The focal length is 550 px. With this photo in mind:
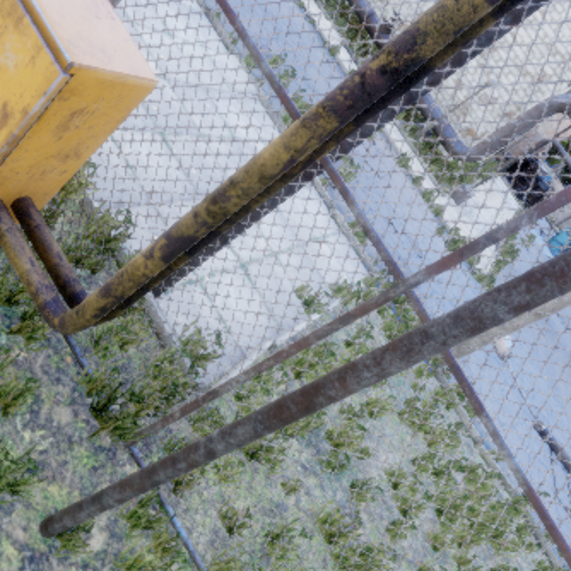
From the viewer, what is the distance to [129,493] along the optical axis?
2.80m

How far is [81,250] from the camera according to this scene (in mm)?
4467

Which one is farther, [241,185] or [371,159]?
[371,159]

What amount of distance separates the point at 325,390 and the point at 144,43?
724 centimetres

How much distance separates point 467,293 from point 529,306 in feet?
48.5

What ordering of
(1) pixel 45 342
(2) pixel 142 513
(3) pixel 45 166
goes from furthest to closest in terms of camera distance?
(1) pixel 45 342 → (2) pixel 142 513 → (3) pixel 45 166

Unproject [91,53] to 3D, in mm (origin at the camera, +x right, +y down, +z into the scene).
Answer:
(-884, -1041, 2422)

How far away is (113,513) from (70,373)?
1.06 meters

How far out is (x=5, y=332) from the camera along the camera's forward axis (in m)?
3.63

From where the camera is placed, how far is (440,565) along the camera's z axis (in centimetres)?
688

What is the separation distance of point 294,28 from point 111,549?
15943 mm

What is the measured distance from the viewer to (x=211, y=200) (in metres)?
2.27

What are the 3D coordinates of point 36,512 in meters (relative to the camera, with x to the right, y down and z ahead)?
(-1.56, 1.41, 3.23)

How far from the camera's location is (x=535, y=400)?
15759mm

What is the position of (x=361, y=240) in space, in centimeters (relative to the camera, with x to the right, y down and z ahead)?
(138, -84, 1062)

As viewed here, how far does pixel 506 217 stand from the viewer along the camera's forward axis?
3593 cm

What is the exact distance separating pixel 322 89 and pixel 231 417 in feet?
39.2

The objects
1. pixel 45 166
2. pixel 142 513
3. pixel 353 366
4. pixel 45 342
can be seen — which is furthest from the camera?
pixel 45 342

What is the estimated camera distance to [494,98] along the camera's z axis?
2594 cm

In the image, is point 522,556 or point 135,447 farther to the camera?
point 522,556

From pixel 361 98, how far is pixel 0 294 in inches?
116

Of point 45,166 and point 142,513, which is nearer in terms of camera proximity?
point 45,166

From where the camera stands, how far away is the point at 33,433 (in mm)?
3475
